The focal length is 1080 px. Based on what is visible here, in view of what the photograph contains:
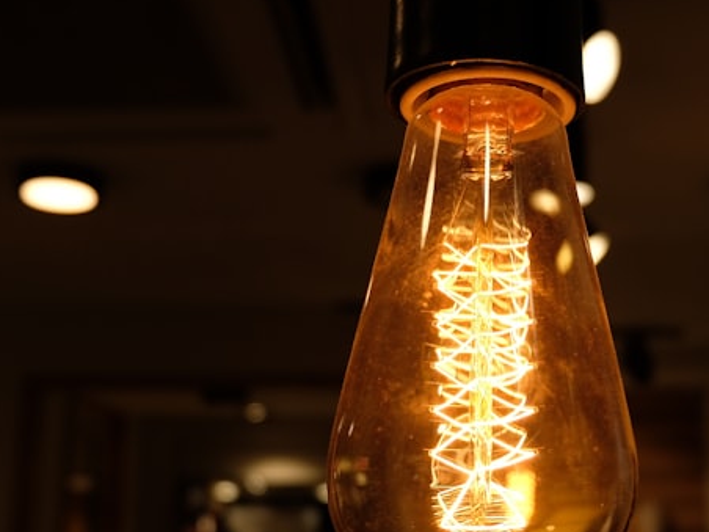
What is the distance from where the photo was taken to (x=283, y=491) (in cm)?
844

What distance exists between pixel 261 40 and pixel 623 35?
2.08 ft

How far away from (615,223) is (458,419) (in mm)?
2722

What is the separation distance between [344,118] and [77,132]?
590mm

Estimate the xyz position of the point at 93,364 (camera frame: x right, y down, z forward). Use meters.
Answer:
(-1.07, 0.41, 4.59)

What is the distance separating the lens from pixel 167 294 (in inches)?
166

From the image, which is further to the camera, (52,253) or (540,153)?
(52,253)

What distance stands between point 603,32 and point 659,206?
1385 millimetres

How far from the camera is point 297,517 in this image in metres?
8.46

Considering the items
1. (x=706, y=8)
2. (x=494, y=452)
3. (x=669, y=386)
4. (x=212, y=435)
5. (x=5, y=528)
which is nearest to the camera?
(x=494, y=452)

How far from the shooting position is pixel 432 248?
453 mm

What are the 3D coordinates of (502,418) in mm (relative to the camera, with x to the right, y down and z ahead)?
(59, 61, 424)

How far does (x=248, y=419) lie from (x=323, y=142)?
5757 mm

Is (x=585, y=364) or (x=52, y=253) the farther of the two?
(x=52, y=253)

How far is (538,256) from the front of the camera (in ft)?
1.47

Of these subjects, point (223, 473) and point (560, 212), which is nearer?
point (560, 212)

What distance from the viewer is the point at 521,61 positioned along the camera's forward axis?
17.2 inches

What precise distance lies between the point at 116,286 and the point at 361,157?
5.90 ft

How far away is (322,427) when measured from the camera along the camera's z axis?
27.4 feet

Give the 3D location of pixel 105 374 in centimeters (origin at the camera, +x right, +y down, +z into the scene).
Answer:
(-102, 45, 457)

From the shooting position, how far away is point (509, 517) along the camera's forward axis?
1.35 ft

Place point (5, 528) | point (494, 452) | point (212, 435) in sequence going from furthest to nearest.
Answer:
1. point (212, 435)
2. point (5, 528)
3. point (494, 452)

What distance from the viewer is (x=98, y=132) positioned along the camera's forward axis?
7.96 ft
